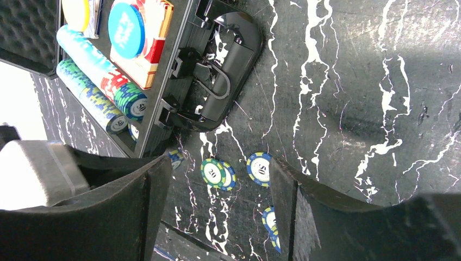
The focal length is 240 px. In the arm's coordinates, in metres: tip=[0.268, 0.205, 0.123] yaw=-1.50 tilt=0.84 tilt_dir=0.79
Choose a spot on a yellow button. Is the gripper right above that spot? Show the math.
Yellow button: pixel (77, 14)
Going straight down, the gripper lands at: (286, 125)
Offset right in the picture ~ -0.219 m
Offset up in the picture ~ 0.114 m
Picture right, in the arm's axes = (cos(yaw), sin(yaw)) = (cos(-1.50), sin(-1.50)) = (0.071, -0.997)
Picture up, in the arm's axes = (-sin(yaw), cos(yaw)) = (0.997, 0.071)
Move = offset right * picture right + offset up * picture up = -0.219 * (0.071, -0.997) + 0.114 * (0.997, 0.071) = (0.098, 0.226) m
Goal = tip + move = (0.268, 0.205) + (0.098, 0.226) = (0.366, 0.431) m
Length of the move = sqrt(0.098**2 + 0.226**2) = 0.246 m
Lined up (within 0.02 m)? 0.246 >= 0.02, so no
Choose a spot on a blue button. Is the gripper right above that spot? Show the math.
Blue button: pixel (127, 33)
Going straight down, the gripper lands at: (286, 125)
Offset right in the picture ~ -0.128 m
Offset up in the picture ~ 0.086 m
Picture right, in the arm's axes = (cos(yaw), sin(yaw)) = (cos(-1.50), sin(-1.50)) = (0.071, -0.997)
Picture up, in the arm's axes = (-sin(yaw), cos(yaw)) = (0.997, 0.071)
Move = offset right * picture right + offset up * picture up = -0.128 * (0.071, -0.997) + 0.086 * (0.997, 0.071) = (0.077, 0.134) m
Goal = tip + move = (0.268, 0.205) + (0.077, 0.134) = (0.345, 0.339) m
Length of the move = sqrt(0.077**2 + 0.134**2) = 0.155 m
Lined up (within 0.02 m)? 0.155 >= 0.02, so no
